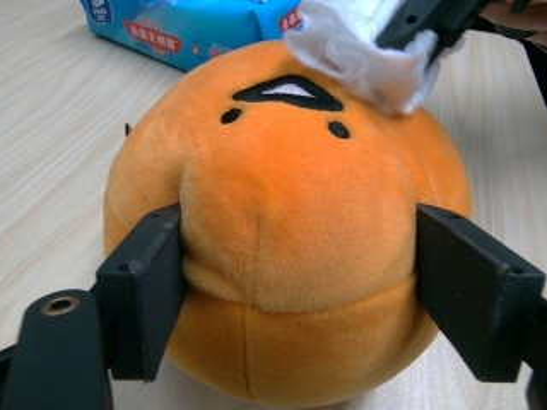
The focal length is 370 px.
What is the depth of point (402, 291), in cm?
8.1
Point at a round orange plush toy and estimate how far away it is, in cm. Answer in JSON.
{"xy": [289, 248], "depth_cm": 7.4}
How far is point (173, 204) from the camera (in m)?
0.089
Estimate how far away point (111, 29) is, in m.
0.312
